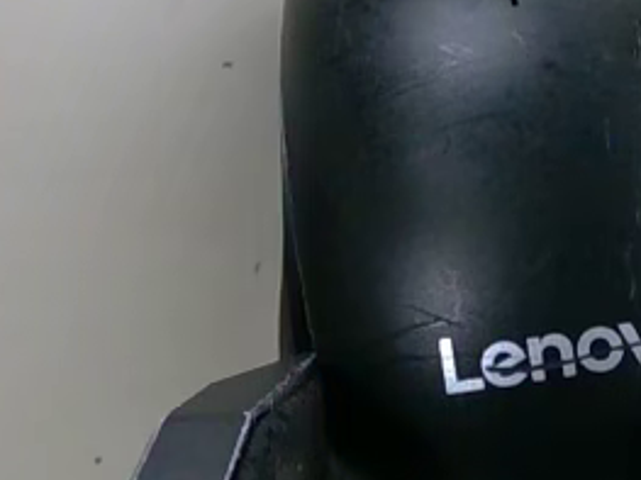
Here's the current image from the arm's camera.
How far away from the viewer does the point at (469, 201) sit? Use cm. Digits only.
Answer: 10.4
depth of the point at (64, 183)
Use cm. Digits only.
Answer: 15.8
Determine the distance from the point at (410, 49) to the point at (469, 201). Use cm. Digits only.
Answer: 2.4
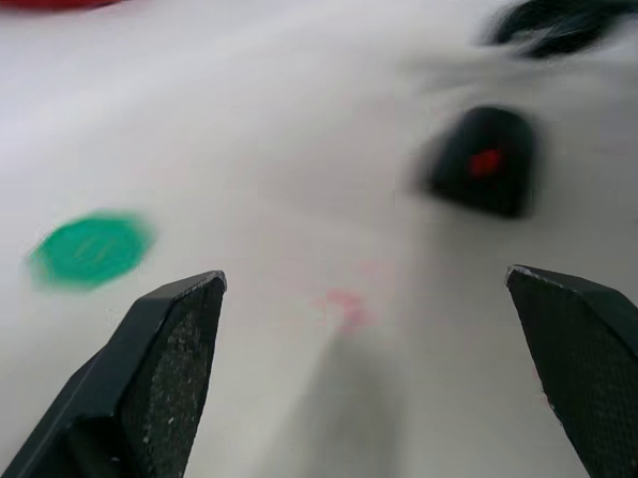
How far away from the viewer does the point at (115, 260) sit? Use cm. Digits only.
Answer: 20.3
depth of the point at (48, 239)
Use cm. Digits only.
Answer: 21.6
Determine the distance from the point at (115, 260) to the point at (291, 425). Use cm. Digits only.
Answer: 11.9
